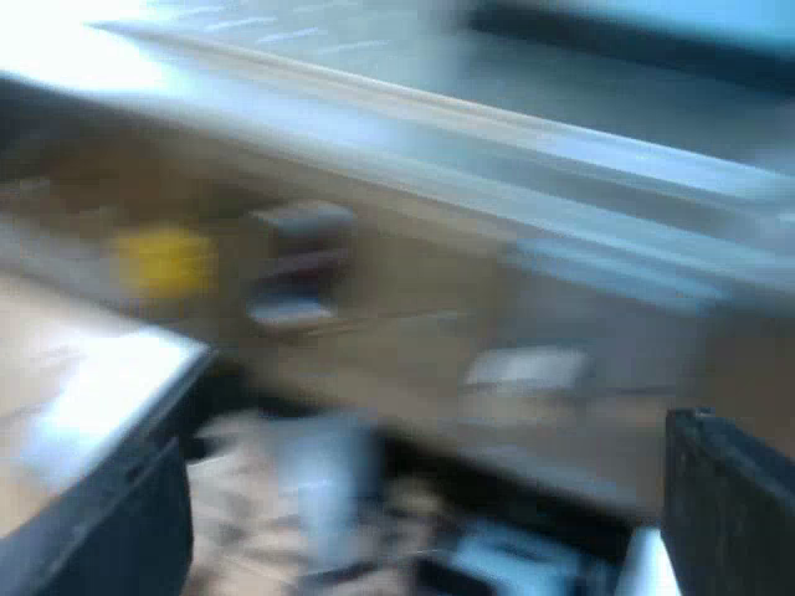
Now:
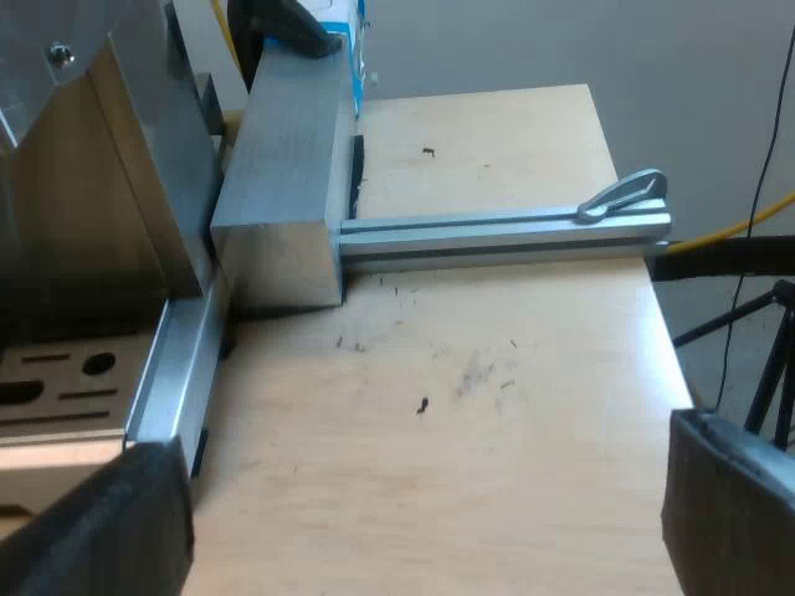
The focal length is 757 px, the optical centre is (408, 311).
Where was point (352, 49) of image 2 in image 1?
out of view
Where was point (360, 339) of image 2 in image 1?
out of view
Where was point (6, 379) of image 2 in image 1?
[446, 561]
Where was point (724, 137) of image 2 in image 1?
out of view
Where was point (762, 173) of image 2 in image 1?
out of view
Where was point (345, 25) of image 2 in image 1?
out of view
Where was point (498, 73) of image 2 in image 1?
out of view
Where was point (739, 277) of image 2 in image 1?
out of view
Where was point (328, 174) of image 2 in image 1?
out of view
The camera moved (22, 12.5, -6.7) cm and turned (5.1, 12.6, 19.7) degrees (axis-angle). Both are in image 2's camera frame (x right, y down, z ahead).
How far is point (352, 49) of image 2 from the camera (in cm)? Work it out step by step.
Match in image 1: out of view, so can't triangulate
Depth ~ 72.0 cm
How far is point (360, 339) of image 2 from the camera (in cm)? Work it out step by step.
Match in image 1: out of view, so can't triangulate
Depth ~ 52.8 cm
